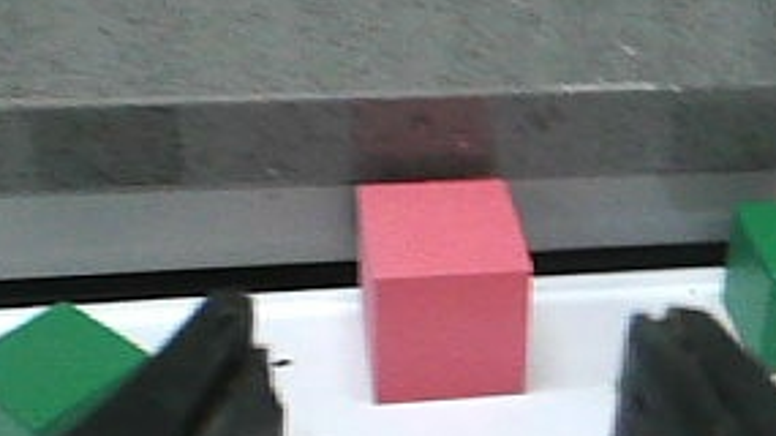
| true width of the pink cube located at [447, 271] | 60 mm. |
